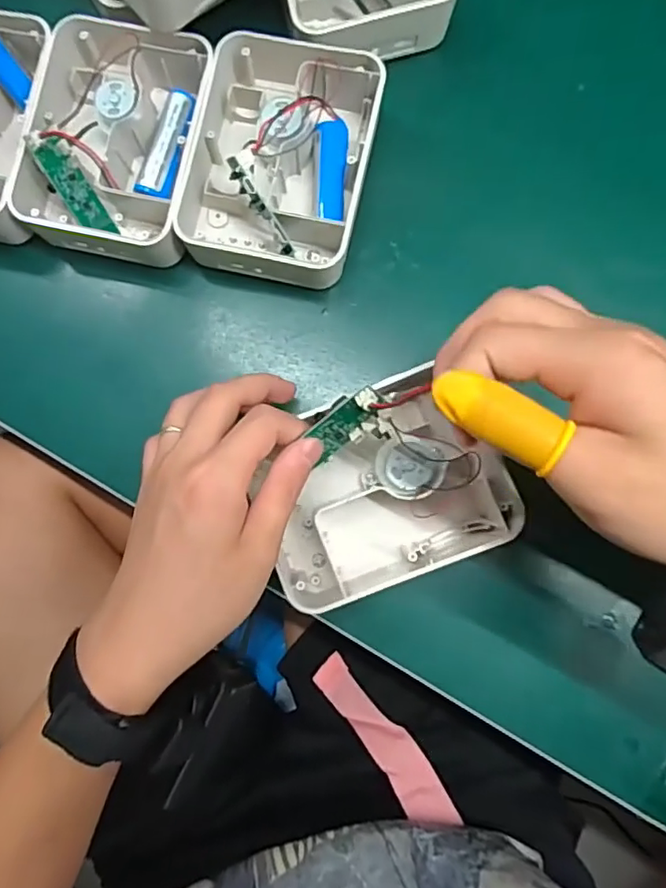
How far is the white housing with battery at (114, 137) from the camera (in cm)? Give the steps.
Edges: (131, 24), (92, 254)
Real size ≈ 13.9 cm
Apparent size = sqrt((131 - 92)^2 + (254 - 24)^2) = 233 px
Focal length ≈ 580 px
Depth = focal length * real size / apparent size = 580 * 13.9 / 233 = 34.6 cm
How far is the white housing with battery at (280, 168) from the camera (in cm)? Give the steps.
Edges: (302, 41), (253, 277)
Real size ≈ 14.0 cm
Apparent size = sqrt((302 - 253)^2 + (277 - 41)^2) = 241 px
Depth = focal length * real size / apparent size = 580 * 14.0 / 241 = 33.7 cm
